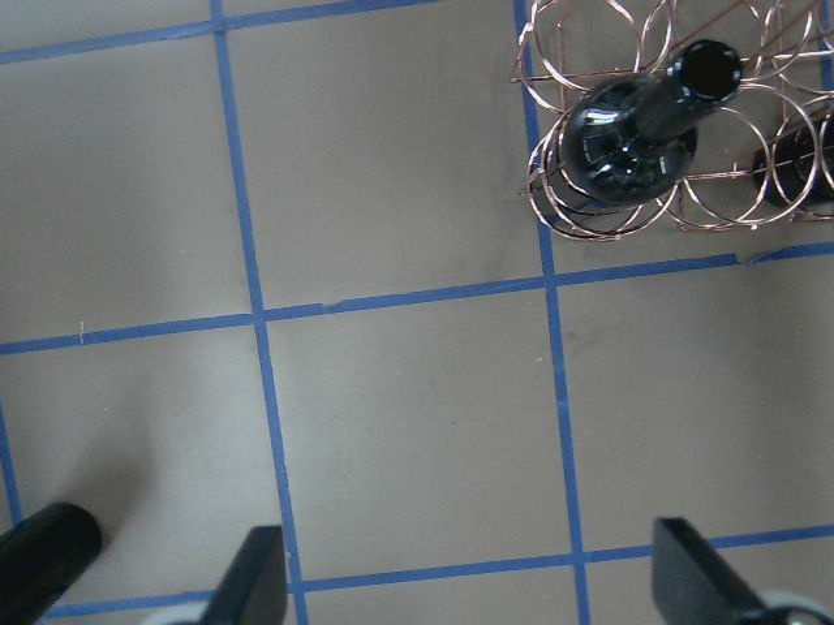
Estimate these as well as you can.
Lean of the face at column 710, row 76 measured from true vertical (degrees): 87
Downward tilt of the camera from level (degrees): 84
